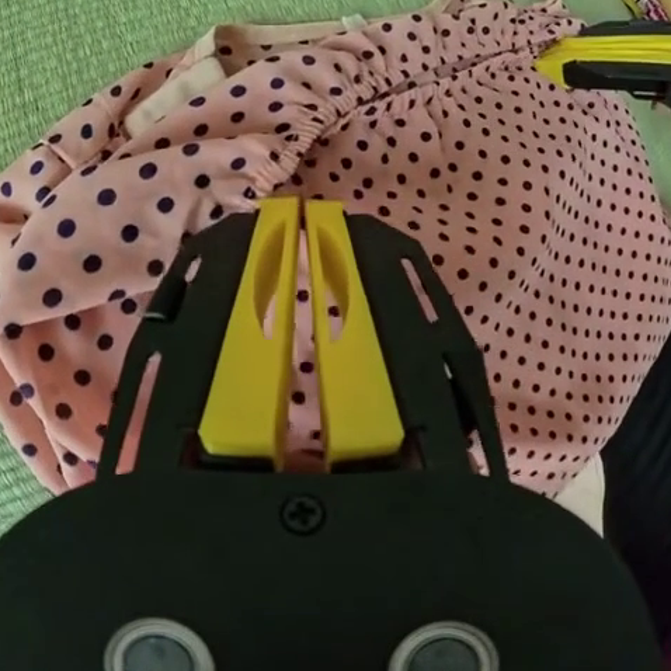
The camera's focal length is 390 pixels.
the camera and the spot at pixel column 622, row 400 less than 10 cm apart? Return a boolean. false
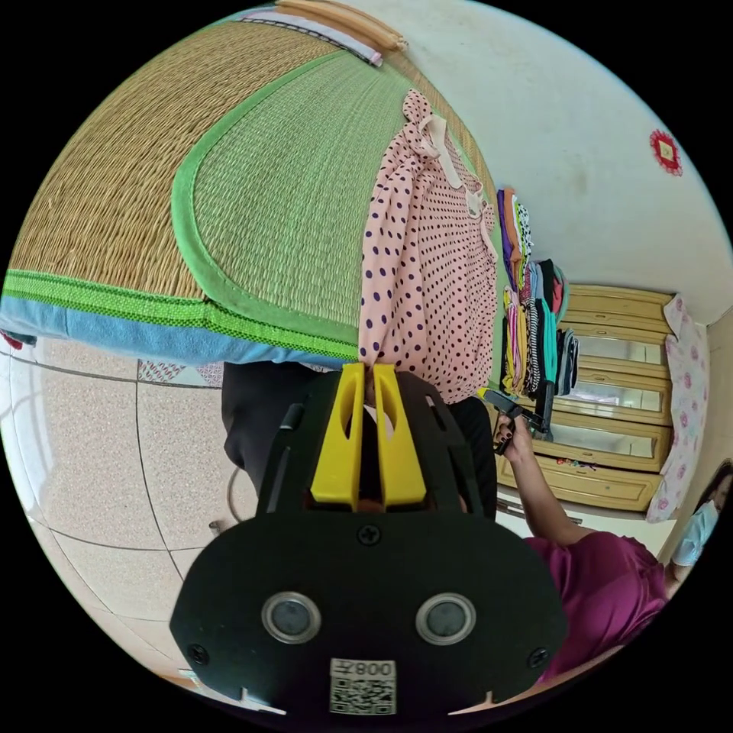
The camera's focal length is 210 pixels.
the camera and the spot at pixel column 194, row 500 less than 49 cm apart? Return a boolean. false
